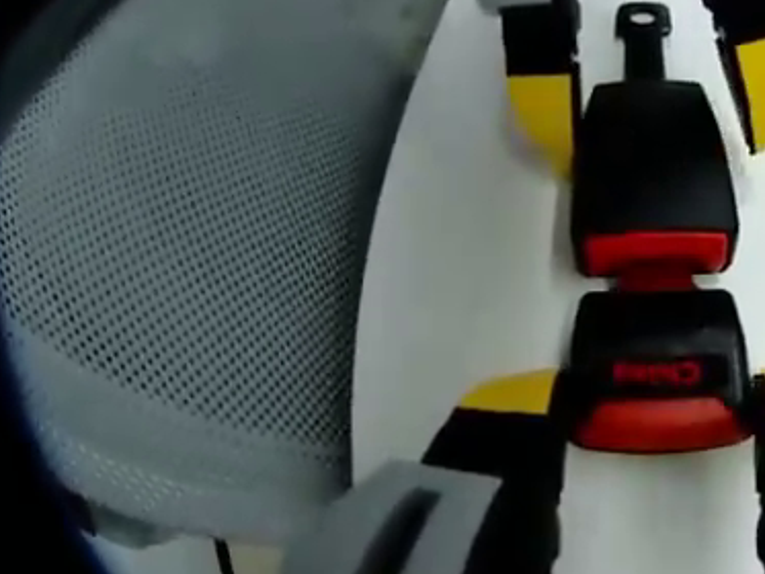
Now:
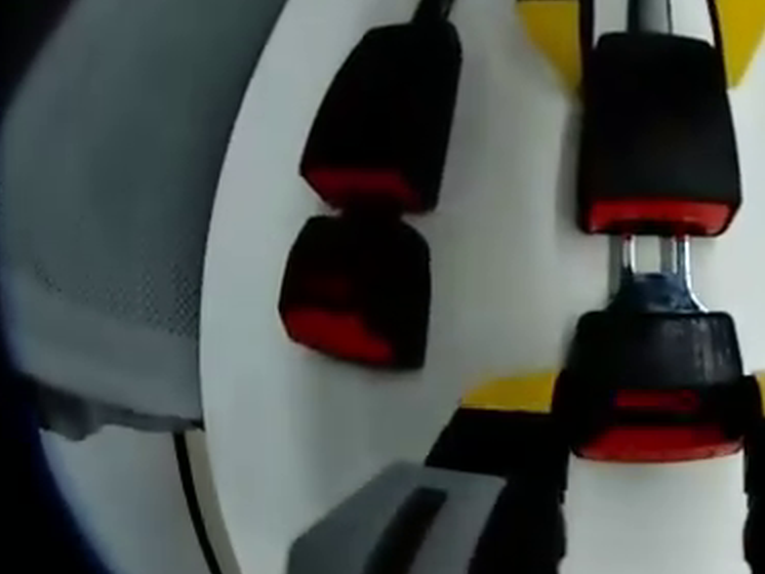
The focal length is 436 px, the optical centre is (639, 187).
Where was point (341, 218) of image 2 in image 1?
[632, 295]
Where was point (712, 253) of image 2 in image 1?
out of view
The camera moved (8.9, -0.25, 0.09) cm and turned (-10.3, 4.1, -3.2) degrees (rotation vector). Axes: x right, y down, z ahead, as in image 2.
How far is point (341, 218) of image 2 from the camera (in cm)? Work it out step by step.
In image 1: (632, 295)
Lens distortion: too large to triangulate
Estimated depth ~ 12.2 cm
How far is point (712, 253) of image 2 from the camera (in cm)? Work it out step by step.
In image 1: out of view, so can't triangulate
Estimated depth ~ 15.2 cm
